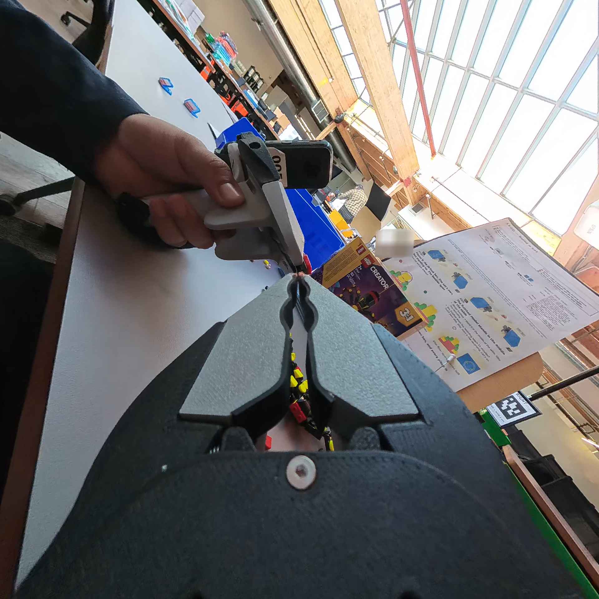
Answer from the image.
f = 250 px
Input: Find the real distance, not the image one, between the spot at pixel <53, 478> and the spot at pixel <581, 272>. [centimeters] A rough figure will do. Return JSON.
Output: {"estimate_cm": 638}
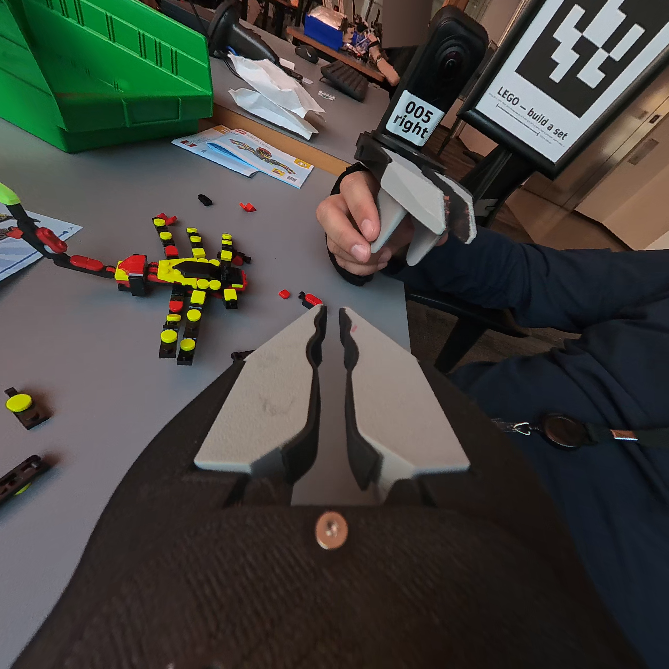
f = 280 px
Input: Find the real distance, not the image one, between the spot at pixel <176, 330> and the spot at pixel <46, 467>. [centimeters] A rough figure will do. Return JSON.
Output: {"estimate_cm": 8}
